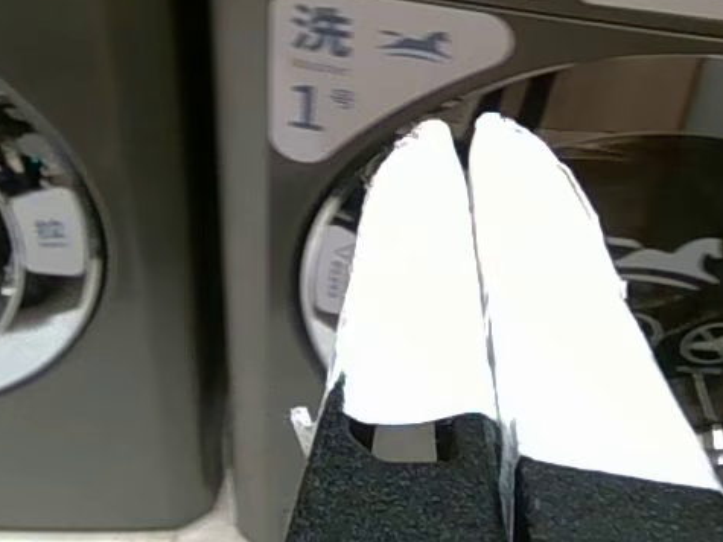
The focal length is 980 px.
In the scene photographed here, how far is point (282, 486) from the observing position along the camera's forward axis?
108.0cm

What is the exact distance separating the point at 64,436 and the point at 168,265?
29.4cm

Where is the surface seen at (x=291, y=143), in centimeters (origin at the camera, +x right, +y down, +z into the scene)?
(-4.8, -8.9, 68.1)

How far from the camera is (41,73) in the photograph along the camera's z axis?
0.670 m

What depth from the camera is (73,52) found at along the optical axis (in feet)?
2.154

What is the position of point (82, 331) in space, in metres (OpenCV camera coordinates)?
(-0.249, 0.052, 0.899)

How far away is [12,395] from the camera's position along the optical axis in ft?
3.205

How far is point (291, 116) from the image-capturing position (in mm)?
660

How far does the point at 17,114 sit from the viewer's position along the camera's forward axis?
0.701 meters

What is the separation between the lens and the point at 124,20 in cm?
64.4

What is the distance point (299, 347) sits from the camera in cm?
87.2

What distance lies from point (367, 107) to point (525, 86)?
0.104 meters

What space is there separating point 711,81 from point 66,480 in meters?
0.827

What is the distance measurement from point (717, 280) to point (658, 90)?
0.674 feet

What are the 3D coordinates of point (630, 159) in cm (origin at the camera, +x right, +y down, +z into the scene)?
(18.1, -7.6, 65.8)

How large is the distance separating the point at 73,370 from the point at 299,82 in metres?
0.443

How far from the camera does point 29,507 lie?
117.1cm
